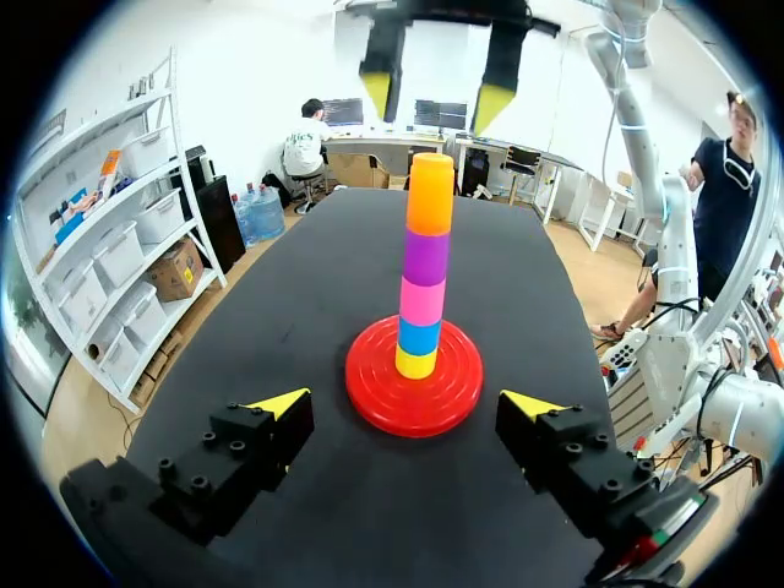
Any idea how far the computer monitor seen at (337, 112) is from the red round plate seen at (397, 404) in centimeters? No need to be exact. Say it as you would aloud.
Three hundred nineteen centimetres.
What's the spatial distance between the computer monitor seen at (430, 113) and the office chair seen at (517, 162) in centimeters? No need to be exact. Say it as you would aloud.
One hundred twelve centimetres.
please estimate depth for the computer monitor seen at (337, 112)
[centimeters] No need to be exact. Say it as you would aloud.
Two hundred thirty-four centimetres.
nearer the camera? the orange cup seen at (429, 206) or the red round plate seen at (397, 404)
The orange cup.
